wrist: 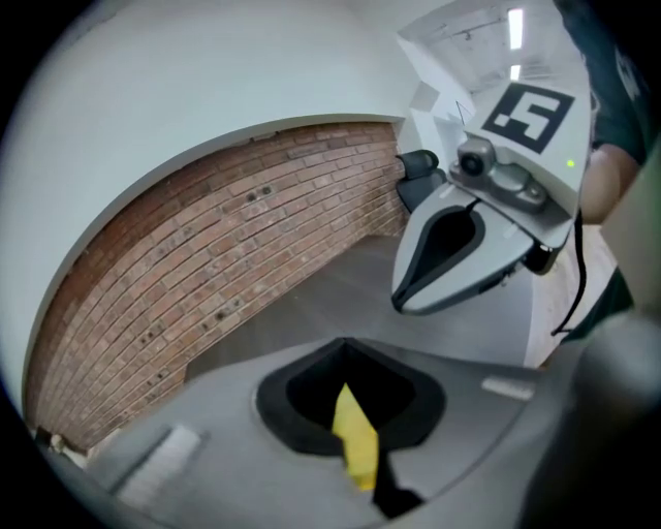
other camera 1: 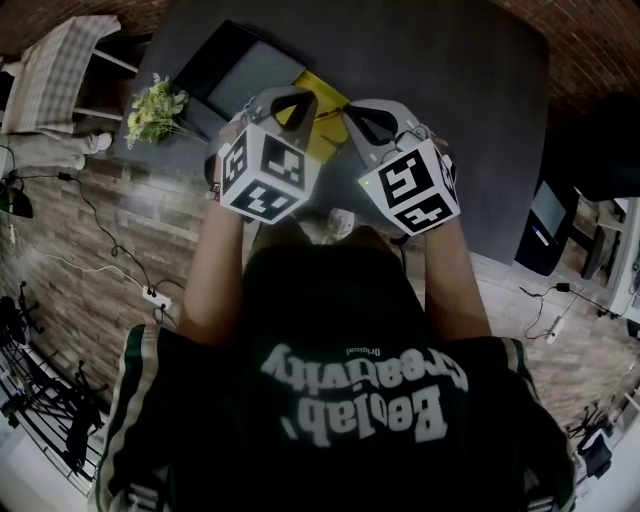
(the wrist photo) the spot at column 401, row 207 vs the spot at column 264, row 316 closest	The spot at column 264, row 316
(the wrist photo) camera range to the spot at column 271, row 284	69 cm
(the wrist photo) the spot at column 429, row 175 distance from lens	83 cm
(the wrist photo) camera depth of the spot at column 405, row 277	12 cm
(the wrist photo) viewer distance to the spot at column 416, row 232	12 cm
